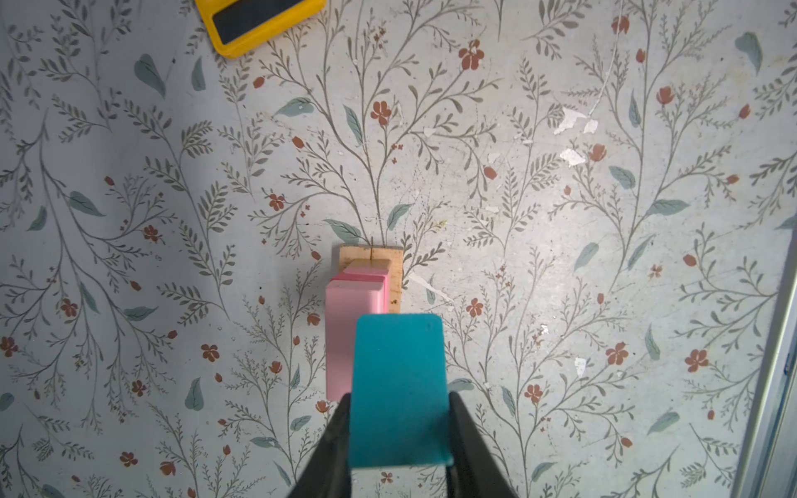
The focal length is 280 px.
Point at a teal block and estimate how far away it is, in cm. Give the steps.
Pixel: (399, 428)
Edge pixels: (352, 391), (447, 388)
Apparent size = sqrt((447 - 352)**2 + (391 - 388)**2) = 95 px
Actual size ~ 2.9 cm
Depth = focal length * actual size / apparent size = 280 * 2.9 / 95 = 8.5 cm
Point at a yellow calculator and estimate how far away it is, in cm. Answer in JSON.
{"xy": [242, 23], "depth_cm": 19.4}
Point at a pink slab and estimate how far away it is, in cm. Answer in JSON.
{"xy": [355, 299], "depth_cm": 14.3}
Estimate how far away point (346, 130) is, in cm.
21.7
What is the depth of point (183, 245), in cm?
23.8
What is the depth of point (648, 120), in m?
0.205
